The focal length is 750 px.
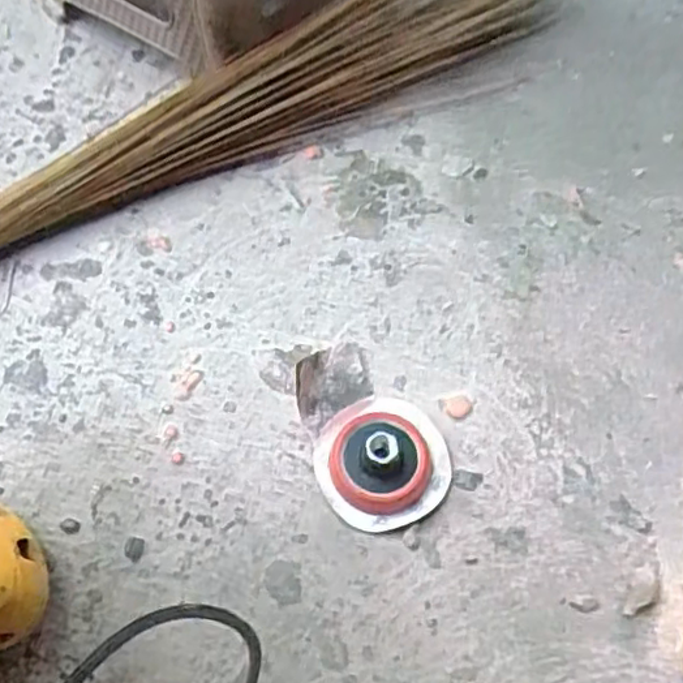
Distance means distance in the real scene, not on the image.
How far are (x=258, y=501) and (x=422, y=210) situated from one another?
282 mm

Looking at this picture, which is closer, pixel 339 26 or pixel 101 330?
pixel 101 330

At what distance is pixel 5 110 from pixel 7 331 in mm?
235

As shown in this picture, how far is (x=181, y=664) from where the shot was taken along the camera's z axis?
0.468 meters

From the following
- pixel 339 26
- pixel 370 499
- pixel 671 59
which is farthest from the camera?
pixel 671 59

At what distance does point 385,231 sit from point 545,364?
6.65 inches

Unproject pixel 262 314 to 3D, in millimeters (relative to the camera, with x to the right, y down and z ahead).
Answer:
(-62, -21, 588)

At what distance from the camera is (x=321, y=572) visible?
0.497 metres

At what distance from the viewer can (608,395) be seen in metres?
0.556

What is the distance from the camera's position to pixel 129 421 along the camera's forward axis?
1.784 ft

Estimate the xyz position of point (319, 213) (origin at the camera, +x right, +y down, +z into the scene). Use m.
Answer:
(-0.018, -0.108, 0.630)

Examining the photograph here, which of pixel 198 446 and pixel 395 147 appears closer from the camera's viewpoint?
pixel 198 446

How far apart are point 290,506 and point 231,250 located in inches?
8.52

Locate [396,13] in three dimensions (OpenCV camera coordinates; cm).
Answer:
(5.1, -30.4, 69.4)

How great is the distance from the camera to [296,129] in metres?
0.680

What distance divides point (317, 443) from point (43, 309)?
24.5cm

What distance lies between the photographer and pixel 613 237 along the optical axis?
0.633 meters

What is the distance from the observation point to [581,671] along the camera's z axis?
469 mm

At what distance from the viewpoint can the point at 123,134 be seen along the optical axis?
2.104ft

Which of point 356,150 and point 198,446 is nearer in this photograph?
point 198,446

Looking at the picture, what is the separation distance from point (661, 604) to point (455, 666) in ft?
0.455

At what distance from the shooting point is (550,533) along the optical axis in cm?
50.9

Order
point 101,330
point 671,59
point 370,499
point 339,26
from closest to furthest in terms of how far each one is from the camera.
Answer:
1. point 370,499
2. point 101,330
3. point 339,26
4. point 671,59
